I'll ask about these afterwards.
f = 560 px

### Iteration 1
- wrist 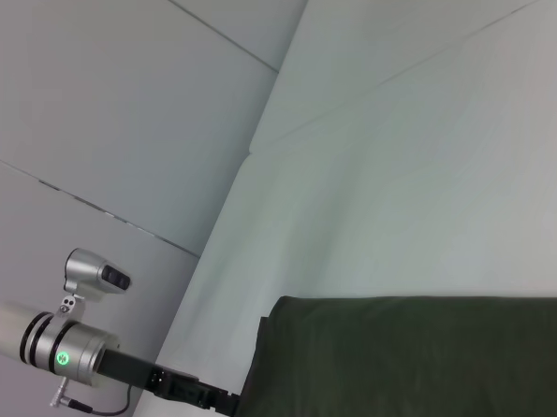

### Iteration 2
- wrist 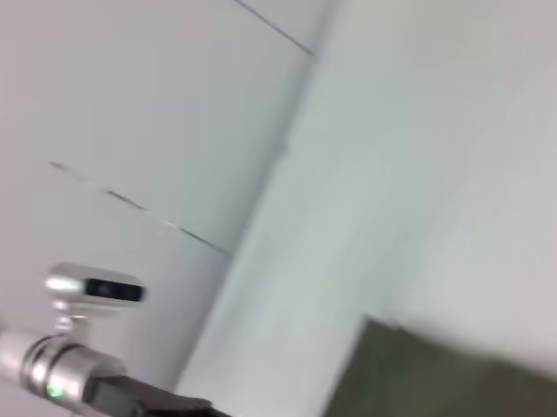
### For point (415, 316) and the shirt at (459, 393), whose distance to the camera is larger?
point (415, 316)

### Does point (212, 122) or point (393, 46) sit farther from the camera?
point (212, 122)

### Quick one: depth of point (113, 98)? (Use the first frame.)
1042mm

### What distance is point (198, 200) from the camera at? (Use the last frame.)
1026mm

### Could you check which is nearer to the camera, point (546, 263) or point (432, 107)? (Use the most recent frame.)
point (546, 263)

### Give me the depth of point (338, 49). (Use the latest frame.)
980mm

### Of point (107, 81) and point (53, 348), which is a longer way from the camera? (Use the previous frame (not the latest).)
point (107, 81)

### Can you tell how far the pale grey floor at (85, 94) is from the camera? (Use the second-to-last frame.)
1021mm

